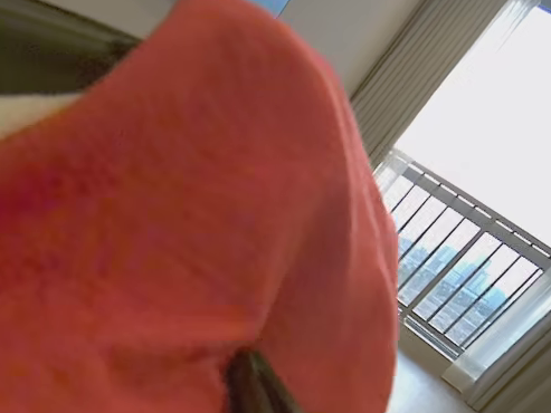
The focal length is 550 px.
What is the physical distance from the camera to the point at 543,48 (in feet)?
12.109

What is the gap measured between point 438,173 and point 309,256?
374.6 cm

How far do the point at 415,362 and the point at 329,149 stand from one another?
3566 mm

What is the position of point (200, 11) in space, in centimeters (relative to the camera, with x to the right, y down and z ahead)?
(-1.3, -3.4, 10.1)

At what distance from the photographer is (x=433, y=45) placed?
363.6cm

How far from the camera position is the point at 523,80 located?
3691 millimetres

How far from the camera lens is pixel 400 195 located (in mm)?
3769

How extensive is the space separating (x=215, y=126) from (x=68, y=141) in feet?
0.085

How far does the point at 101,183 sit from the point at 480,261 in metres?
3.750

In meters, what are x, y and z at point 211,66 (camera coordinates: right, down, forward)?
(-0.011, -0.024, 0.100)

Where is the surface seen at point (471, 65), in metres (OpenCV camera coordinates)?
(1.054, -0.779, 3.685)

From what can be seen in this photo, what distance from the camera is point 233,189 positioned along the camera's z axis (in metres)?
0.102

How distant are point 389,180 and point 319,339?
3.727 meters

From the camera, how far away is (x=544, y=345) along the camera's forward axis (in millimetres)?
3342

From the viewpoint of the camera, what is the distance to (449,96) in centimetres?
377.2

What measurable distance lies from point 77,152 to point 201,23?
0.103 ft

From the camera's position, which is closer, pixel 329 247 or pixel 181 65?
pixel 181 65

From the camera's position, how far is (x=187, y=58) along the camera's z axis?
0.322 feet

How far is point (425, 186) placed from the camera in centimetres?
374.6
